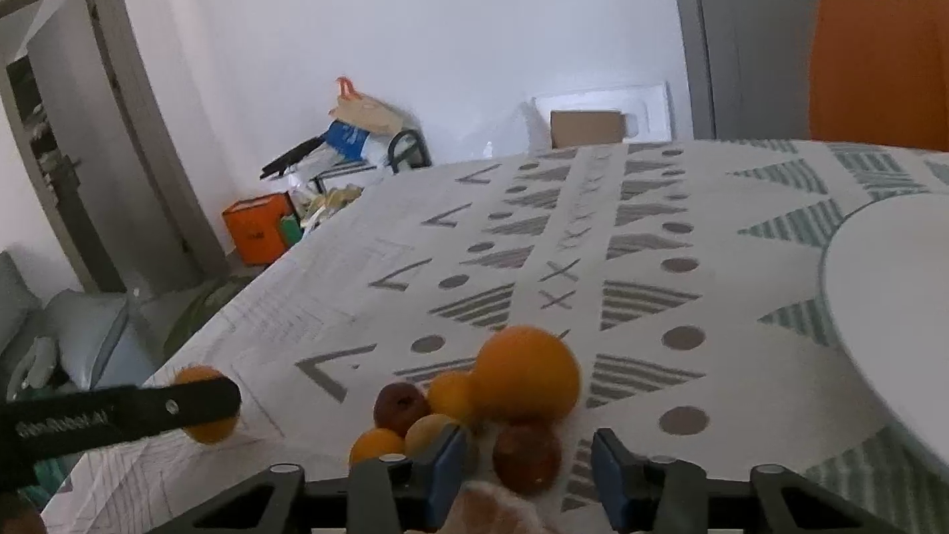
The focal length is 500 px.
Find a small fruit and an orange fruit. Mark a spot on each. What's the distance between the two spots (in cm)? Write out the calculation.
Small fruit: at (526, 456), depth: about 16.6 cm
Orange fruit: at (526, 375), depth: about 17.4 cm
Offset in the image plane: about 2.7 cm
Depth offset = 17.4 - 16.6 = 0.8 cm
Total distance = sqrt(offset in the image plane^2 + depth offset^2) = sqrt(2.7^2 + 0.8^2) = 2.8 cm
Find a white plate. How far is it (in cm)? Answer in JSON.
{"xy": [944, 351], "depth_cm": 16.2}
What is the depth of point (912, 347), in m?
0.17
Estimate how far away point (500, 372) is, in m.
0.18
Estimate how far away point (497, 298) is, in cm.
26.6
